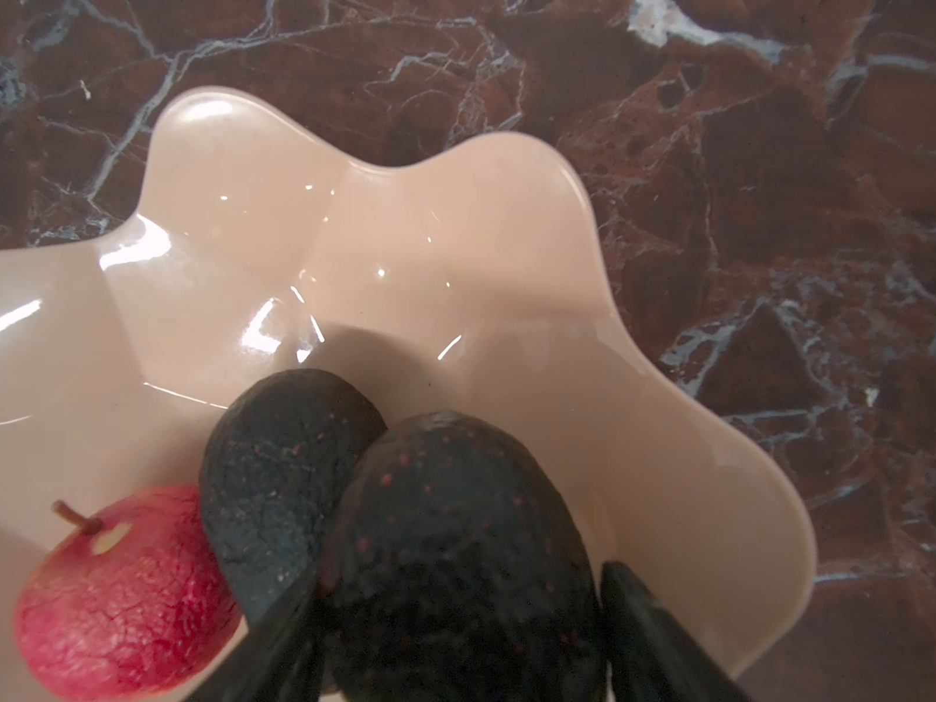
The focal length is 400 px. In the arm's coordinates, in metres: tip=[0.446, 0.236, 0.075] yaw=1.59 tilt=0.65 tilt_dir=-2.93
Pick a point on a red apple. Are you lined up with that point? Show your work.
Red apple: at (126, 610)
Where the gripper would land if lowered straight down: (456, 579)
Error right in the picture ≈ -0.088 m
Error up in the picture ≈ -0.011 m
Picture right, in the arm's axes = (cos(yaw), sin(yaw)) = (cos(1.59), sin(1.59)) = (-0.019, 1.000)
Picture up, in the arm's axes = (-sin(yaw), cos(yaw)) = (-1.000, -0.019)
Move = error right × picture right + error up × picture up = -0.088 × (-0.019, 1.000) + (-0.011) × (-1.000, -0.019) = (0.013, -0.088) m
Goal = tip + move = (0.446, 0.236) + (0.013, -0.088) = (0.459, 0.148) m
Distance to move = √(0.013² + (-0.088)²) = 0.089 m
Lined up (within 0.02 m)? 0.089 ≥ 0.02, so no
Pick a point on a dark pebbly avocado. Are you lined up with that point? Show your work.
Dark pebbly avocado: at (294, 432)
Where the gripper would land if lowered straight down: (456, 579)
Error right in the picture ≈ -0.047 m
Error up in the picture ≈ 0.032 m
Picture right, in the arm's axes = (cos(yaw), sin(yaw)) = (cos(1.59), sin(1.59)) = (-0.019, 1.000)
Picture up, in the arm's axes = (-sin(yaw), cos(yaw)) = (-1.000, -0.019)
Move = error right × picture right + error up × picture up = -0.047 × (-0.019, 1.000) + 0.032 × (-1.000, -0.019) = (-0.031, -0.048) m
Goal = tip + move = (0.446, 0.236) + (-0.031, -0.048) = (0.415, 0.188) m
Distance to move = √((-0.031)² + (-0.048)²) = 0.057 m
Lined up (within 0.02 m)? 0.057 ≥ 0.02, so no
